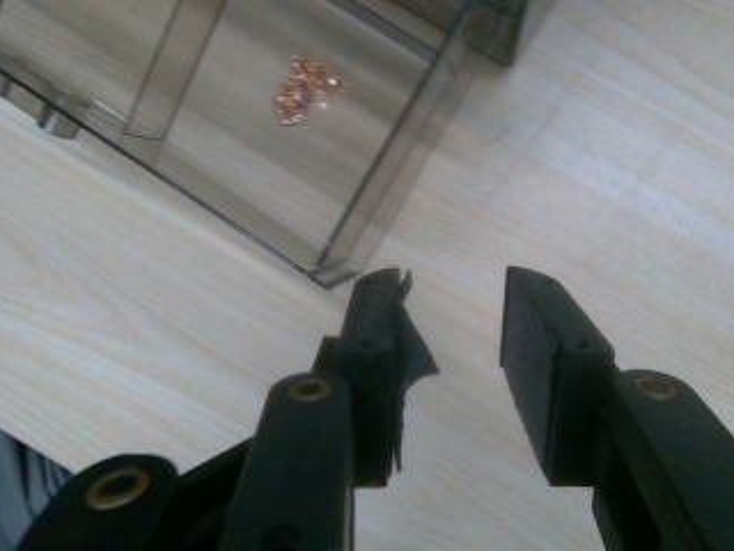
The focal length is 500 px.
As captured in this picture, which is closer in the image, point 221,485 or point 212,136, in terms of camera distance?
point 221,485

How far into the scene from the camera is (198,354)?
0.20 m

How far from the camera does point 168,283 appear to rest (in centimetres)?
19.7

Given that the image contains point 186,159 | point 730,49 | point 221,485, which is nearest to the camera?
point 221,485

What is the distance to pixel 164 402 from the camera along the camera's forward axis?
201mm

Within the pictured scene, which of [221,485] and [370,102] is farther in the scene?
[370,102]

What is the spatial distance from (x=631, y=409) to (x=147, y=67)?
0.20 meters

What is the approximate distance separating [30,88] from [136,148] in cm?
4.6

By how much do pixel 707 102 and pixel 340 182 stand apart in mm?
127

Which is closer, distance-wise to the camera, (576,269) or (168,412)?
(576,269)

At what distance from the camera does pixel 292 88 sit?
18.2 centimetres

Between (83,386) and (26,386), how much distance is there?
0.03m

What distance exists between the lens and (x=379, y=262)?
18.1cm

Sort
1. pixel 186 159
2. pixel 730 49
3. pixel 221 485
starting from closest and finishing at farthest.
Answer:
pixel 221 485, pixel 730 49, pixel 186 159

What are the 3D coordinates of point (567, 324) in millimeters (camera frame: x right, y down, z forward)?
(32, 8, 77)

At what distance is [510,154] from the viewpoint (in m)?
0.17

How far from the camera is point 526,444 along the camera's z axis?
0.17 m

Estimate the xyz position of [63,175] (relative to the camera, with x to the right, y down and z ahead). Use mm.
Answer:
(-118, -39, 204)

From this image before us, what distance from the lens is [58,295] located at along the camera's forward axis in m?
0.21

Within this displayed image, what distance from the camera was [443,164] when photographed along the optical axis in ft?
0.57

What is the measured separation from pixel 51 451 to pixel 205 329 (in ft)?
0.28

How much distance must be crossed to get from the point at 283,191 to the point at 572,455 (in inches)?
5.54

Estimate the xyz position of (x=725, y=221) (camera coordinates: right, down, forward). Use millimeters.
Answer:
(120, -18, 157)
